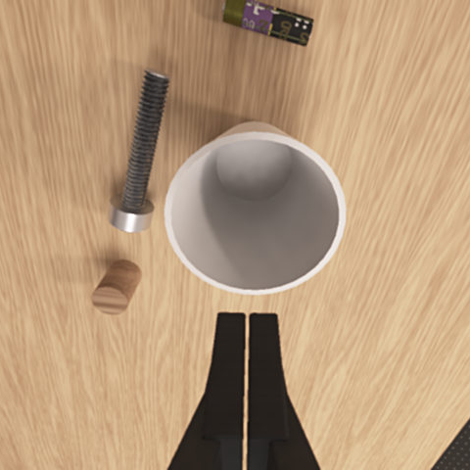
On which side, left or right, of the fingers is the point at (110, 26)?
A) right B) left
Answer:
B)
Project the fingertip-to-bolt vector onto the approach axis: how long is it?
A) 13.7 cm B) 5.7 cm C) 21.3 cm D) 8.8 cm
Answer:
A)
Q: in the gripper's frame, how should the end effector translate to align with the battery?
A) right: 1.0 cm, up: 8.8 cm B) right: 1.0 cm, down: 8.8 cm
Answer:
A)
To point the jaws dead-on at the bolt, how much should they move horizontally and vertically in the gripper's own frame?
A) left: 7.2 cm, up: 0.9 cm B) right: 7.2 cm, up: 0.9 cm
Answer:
A)
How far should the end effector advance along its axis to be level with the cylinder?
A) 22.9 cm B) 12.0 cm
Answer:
B)
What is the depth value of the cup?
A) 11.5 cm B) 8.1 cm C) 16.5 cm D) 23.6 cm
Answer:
D)
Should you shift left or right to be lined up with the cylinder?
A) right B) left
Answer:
B)
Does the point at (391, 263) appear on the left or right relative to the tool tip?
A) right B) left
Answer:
A)
